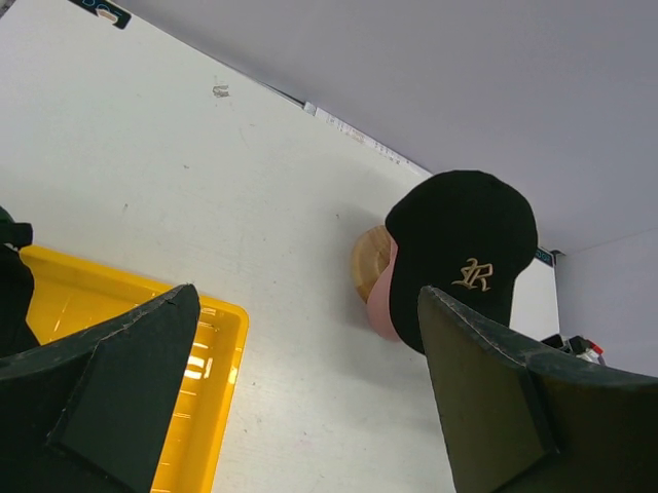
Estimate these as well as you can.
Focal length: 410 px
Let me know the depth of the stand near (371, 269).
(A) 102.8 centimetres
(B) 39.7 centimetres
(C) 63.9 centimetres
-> C
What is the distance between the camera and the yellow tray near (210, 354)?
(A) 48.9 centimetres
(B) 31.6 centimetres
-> A
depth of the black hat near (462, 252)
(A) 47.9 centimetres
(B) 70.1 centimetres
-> A
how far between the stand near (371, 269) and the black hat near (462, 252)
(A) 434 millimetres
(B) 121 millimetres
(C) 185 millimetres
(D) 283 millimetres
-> C
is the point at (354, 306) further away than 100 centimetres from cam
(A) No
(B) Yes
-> A
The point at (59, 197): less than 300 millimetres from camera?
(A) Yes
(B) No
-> B
